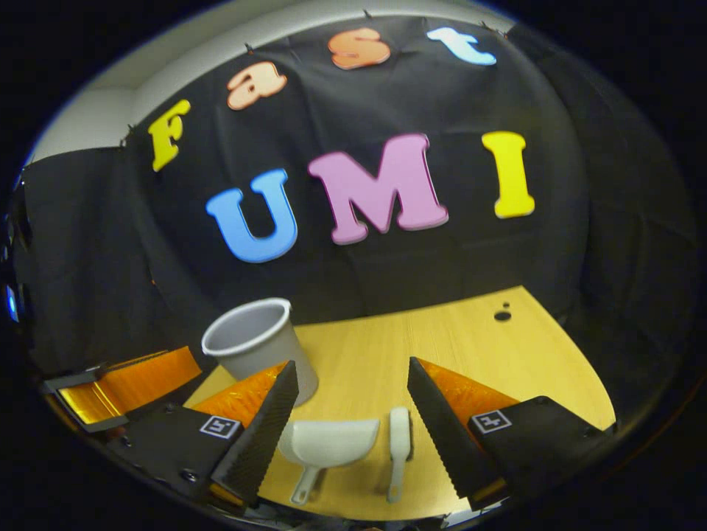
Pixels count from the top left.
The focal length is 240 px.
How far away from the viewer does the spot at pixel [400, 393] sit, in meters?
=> 0.427m
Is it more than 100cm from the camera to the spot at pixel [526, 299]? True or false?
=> False
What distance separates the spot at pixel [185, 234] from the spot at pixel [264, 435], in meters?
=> 0.844m
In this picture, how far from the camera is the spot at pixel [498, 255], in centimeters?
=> 61.7cm
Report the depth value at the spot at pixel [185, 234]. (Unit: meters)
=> 0.673m
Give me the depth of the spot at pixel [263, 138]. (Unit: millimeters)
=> 524mm
